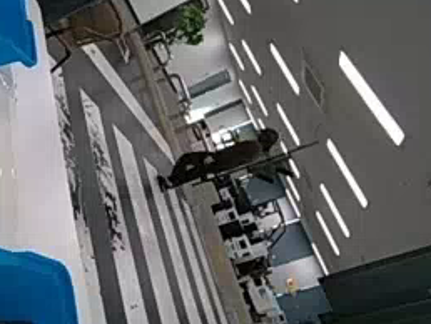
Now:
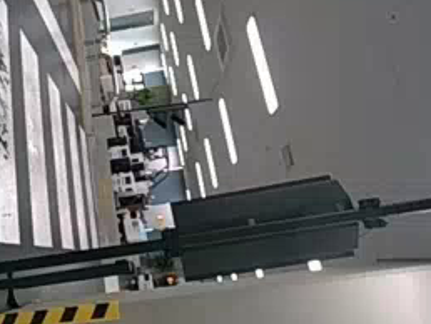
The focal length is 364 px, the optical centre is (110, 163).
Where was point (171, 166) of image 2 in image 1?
[286, 219]
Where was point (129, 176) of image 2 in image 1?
[243, 239]
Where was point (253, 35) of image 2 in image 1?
[348, 70]
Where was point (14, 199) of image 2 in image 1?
[137, 289]
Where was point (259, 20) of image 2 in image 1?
[351, 54]
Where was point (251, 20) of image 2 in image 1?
[342, 56]
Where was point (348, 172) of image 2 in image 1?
out of view
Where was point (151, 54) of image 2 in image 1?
[235, 110]
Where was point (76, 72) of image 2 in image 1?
[167, 148]
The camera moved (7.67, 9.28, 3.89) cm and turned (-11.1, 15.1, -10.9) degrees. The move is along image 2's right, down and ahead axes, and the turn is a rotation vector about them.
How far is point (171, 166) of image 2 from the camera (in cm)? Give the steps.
Match in image 1: (286, 219)
Lens distortion: small
With the camera's turn undone = (286, 219) rotated by (11.1, -15.1, 10.9) degrees = (171, 167)
Parallax in y = 167 − 166 = 1 px, too small to triangulate
Depth ≈ 1050.4 cm
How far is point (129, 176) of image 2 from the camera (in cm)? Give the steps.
Match in image 1: (243, 239)
Lens distortion: small
With the camera's turn undone = (243, 239) rotated by (11.1, -15.1, 10.9) degrees = (131, 178)
Parallax in x = 131 − 129 = 2 px, too small to triangulate
Depth ≈ 956.6 cm
